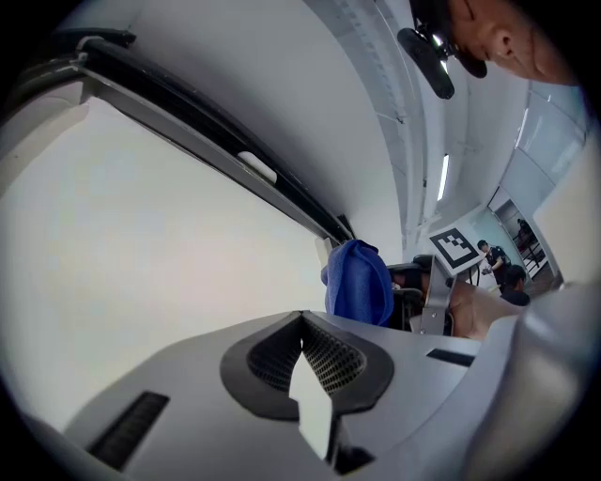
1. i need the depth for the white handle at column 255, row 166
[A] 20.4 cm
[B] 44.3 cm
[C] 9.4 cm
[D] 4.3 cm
[A] 20.4 cm
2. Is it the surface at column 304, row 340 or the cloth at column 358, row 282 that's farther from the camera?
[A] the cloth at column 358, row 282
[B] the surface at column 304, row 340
[A] the cloth at column 358, row 282
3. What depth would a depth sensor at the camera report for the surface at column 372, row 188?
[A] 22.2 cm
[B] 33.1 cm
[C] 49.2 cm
[C] 49.2 cm
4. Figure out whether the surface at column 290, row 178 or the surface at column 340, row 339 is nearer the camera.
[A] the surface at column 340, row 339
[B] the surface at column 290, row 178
[A] the surface at column 340, row 339
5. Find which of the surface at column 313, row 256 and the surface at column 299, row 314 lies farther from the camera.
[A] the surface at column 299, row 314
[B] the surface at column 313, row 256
[B] the surface at column 313, row 256
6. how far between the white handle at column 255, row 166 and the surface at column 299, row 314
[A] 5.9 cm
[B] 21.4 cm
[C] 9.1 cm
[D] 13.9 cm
[B] 21.4 cm
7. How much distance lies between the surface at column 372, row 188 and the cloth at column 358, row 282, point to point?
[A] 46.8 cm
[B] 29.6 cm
[A] 46.8 cm
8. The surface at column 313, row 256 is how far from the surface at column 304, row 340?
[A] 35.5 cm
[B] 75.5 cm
[A] 35.5 cm
